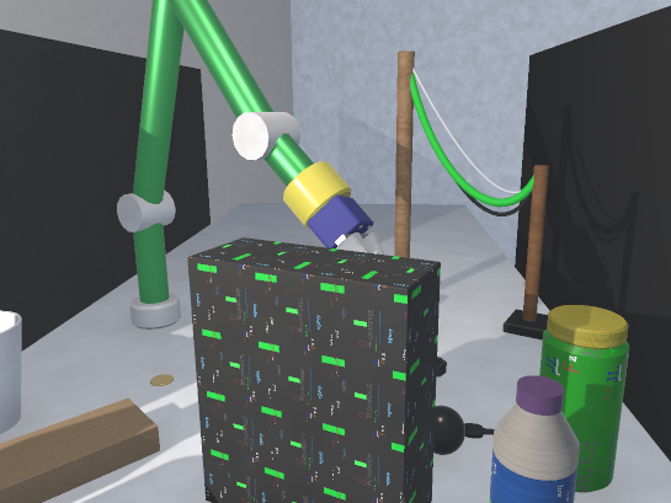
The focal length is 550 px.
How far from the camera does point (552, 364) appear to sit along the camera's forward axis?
0.43 m

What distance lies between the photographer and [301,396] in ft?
1.24

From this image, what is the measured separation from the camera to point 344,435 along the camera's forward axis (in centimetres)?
36.9

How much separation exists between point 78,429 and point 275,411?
225mm

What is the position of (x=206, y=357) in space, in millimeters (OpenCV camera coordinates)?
(-96, 79, 412)

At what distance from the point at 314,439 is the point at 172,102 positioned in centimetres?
50.4

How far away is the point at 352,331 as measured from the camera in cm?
34.6

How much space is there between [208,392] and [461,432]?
225 millimetres

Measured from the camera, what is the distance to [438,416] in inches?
19.23

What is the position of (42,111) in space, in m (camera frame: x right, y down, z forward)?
(-0.499, -0.240, 0.944)

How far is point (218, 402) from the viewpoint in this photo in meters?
0.42

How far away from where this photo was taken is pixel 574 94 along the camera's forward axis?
4.042 feet

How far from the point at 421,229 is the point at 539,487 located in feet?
3.53

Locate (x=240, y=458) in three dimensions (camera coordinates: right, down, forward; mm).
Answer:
(-71, 156, 420)

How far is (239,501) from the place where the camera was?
43.1cm

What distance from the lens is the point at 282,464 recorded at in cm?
40.1
